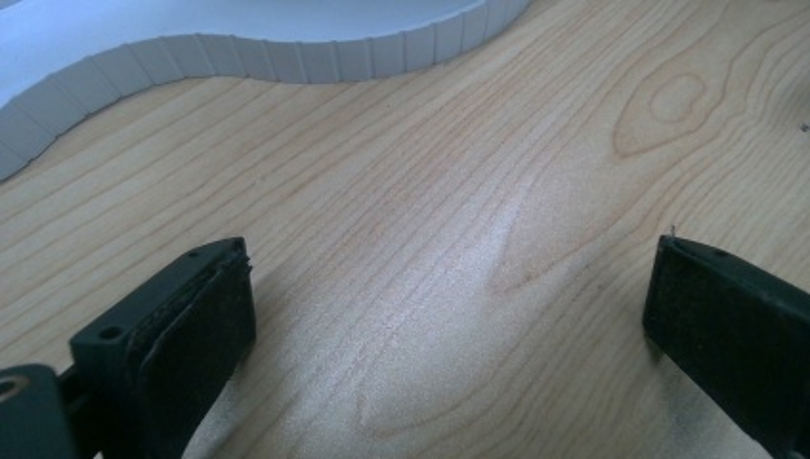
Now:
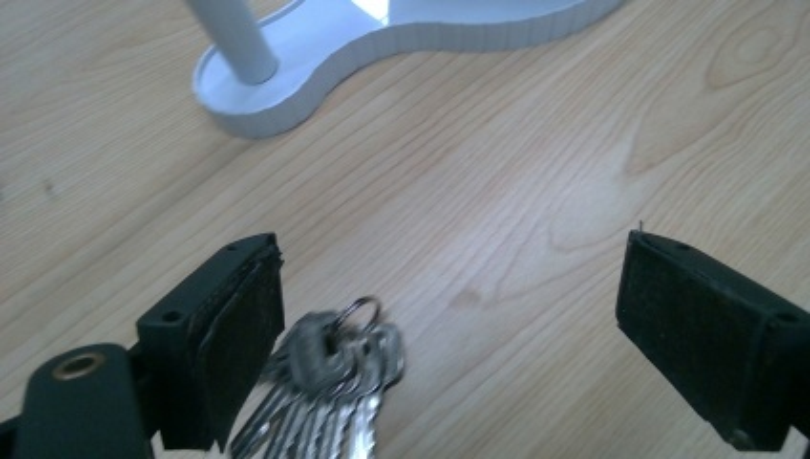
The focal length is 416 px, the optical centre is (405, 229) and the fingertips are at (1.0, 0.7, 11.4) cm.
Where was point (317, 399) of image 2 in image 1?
out of view
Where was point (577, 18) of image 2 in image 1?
[442, 42]
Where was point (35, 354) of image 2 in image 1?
out of view
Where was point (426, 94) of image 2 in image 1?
[213, 144]
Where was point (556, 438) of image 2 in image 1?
out of view
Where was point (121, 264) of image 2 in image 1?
out of view
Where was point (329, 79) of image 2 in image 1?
[60, 113]
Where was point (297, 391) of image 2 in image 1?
out of view
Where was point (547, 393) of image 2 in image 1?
out of view
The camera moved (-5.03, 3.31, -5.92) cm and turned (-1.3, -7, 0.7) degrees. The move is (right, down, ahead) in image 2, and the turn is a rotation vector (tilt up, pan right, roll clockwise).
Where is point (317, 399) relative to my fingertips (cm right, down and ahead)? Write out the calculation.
Same point in image 1: out of view, so can't triangulate
Depth by eye ≈ 13.3 cm
Right of the camera = (x - centre x) * depth / focal length = (317 - 405) * 13.3 / 416 = -2.8 cm
Down from the camera = (y - centre y) * depth / focal length = (399 - 229) * 13.3 / 416 = 5.4 cm
From the fingertips = (right, down, depth) - fingertips = (-2.8, 5.4, 13.3) - (1.0, 0.7, 11.4) = (-3.8, 4.7, 1.9) cm
Between the fingers? no
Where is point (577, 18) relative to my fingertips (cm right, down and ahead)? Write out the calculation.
Same point in image 1: (442, 42)
Lens distortion: small
Corrected for the turn = (442, 42) rotated by (1.3, 7, -0.7) degrees = (492, 26)
Disparity in x = 492 - 577 = -85 px
Pixels from centre = 492 - 405 = 87 px
Depth = (focal length * move right - pixels from centre * move ahead) / disparity = (416 * (-5.03) - 87 * (-5.92)) / (-85) = (-2092.48 - (-515.04)) / (-85) = -1577.44 / (-85) = 18.6 cm
Right of the camera ≈ 7.8 cm
Down from the camera ≈ -9.6 cm
From the fingertips = (right, down, depth) - fingertips = (7.8, -9.6, 18.6) - (1.0, 0.7, 11.4) = (6.8, -10.3, 7.2) cm
Between the fingers? no
